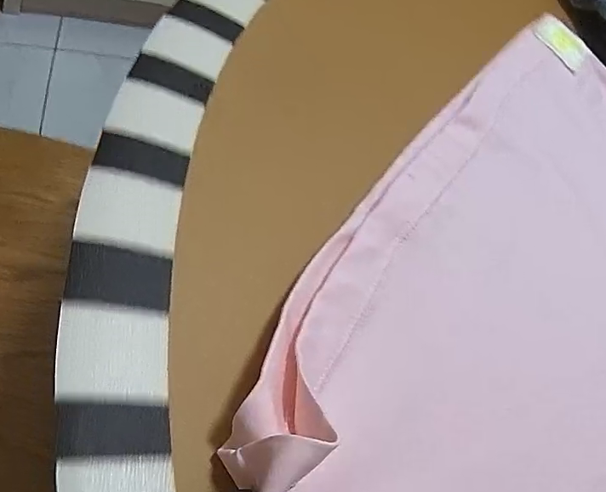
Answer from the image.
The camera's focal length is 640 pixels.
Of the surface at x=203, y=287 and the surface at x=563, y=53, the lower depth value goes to the surface at x=203, y=287.
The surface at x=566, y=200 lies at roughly 32.9 centimeters from the camera.
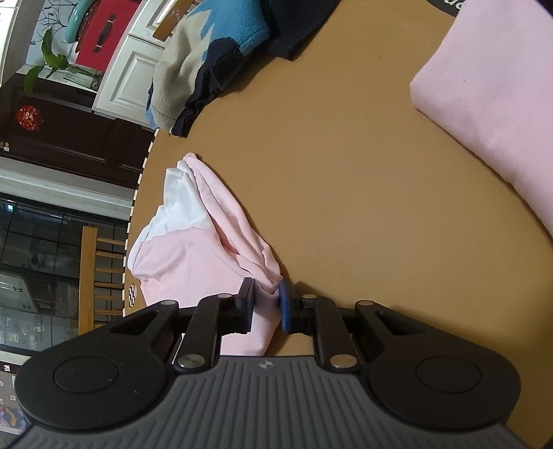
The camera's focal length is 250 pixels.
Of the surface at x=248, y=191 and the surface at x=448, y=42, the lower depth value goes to the surface at x=448, y=42.
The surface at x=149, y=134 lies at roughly 171.4 centimeters from the camera.
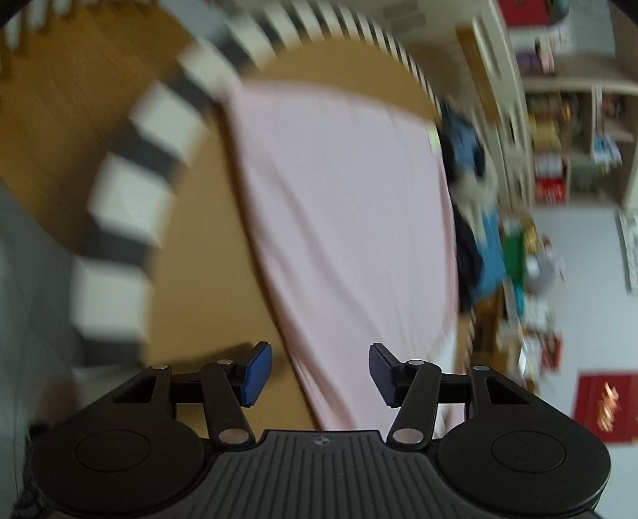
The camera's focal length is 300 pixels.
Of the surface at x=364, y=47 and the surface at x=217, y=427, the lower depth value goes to the surface at x=217, y=427.
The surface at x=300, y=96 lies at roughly 19.6 centimeters from the camera.
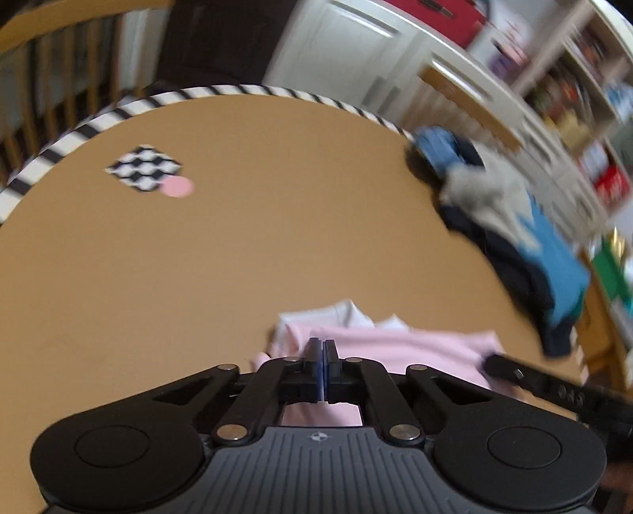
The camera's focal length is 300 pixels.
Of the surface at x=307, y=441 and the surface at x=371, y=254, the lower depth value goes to the surface at x=307, y=441.
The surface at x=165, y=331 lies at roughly 15.4 centimeters from the camera.
